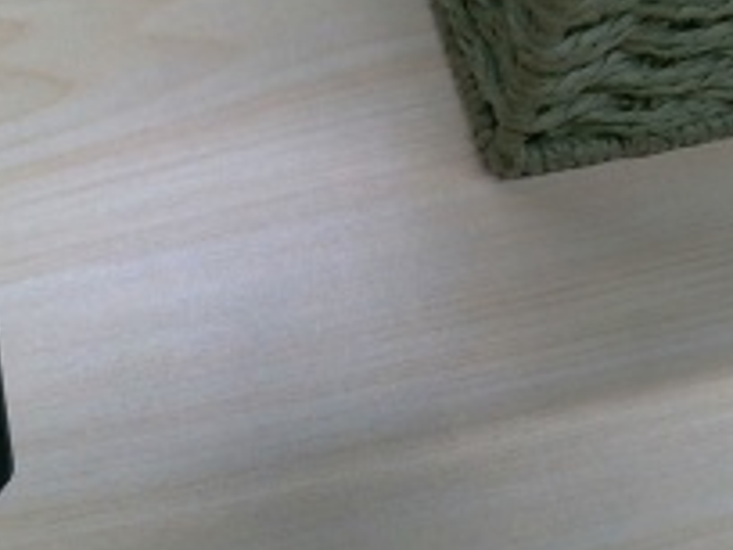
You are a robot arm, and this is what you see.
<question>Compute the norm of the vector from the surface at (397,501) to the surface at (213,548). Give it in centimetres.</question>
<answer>approximately 3.6 centimetres</answer>
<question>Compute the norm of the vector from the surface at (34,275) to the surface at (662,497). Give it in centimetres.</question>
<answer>approximately 13.8 centimetres</answer>
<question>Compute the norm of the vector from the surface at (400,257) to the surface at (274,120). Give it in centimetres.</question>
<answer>approximately 4.5 centimetres</answer>
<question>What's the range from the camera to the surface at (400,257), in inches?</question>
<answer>approximately 6.7 inches</answer>
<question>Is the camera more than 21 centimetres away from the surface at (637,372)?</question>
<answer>no</answer>
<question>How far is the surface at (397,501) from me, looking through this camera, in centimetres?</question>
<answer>approximately 15.0 centimetres</answer>
